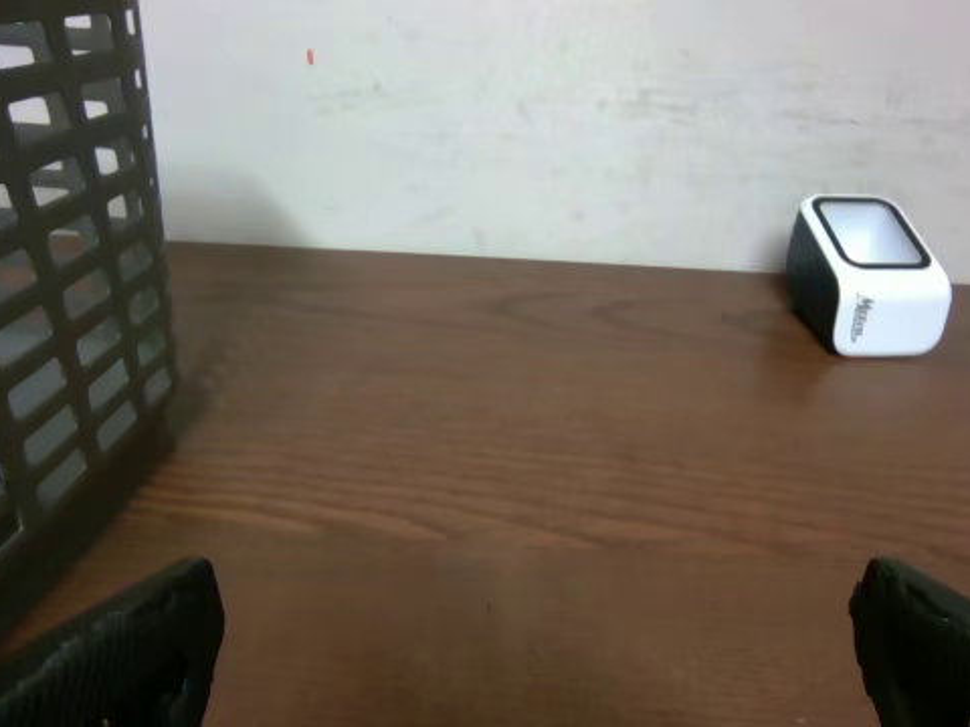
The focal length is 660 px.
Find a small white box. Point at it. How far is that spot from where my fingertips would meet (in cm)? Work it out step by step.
Where the fingertips would meet: at (526, 596), depth ≈ 9.5 cm
Small white box: at (865, 273), depth ≈ 46.4 cm
Forward = object depth - fingertip depth = 46.4 - 9.5 = 36.9 cm
Right of the fingertips ≈ 23.7 cm
Down from the fingertips ≈ -9.8 cm
Straight-line distance = √(forward² + right² + down²) = √(36.9² + 23.7² + (-9.8)²) = 44.9 cm
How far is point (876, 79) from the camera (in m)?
0.525
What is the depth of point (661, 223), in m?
0.594
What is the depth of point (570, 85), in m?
0.538
